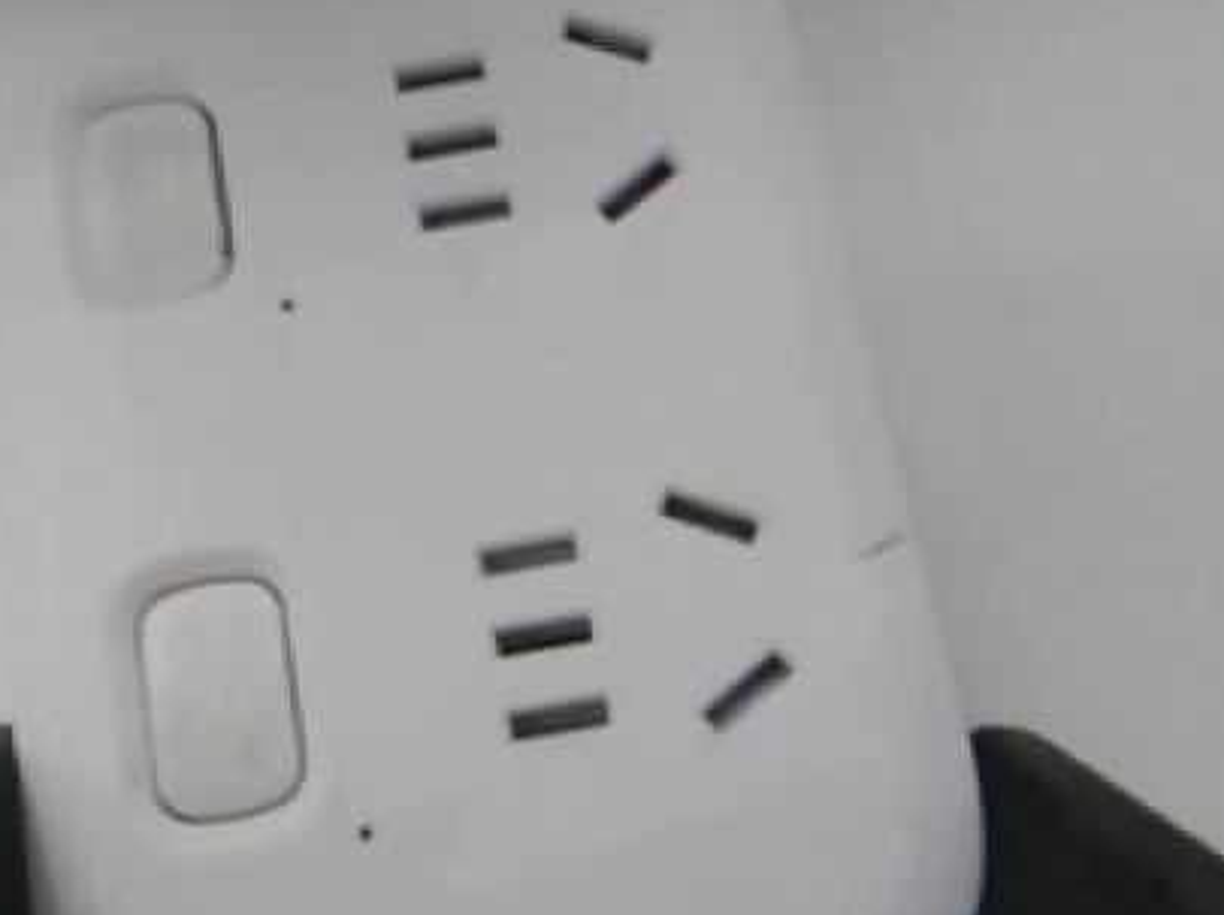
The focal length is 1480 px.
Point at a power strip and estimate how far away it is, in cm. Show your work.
Location: (491, 732)
Opposite edges: (5, 505), (874, 410)
Apparent size = sqrt((874 - 5)^2 + (505 - 410)^2) = 874 px
Actual size: about 7.5 cm
Distance from the camera = focal length * actual size / apparent size = 1480 * 7.5 / 874 = 12.7 cm
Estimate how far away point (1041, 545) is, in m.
0.149
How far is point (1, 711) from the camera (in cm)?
14.5
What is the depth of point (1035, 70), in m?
0.161
